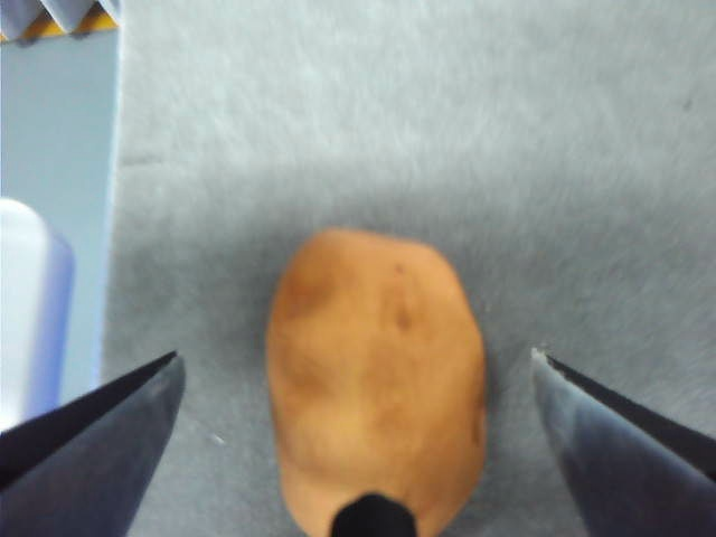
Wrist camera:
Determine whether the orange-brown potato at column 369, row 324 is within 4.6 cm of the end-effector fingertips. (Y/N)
Y
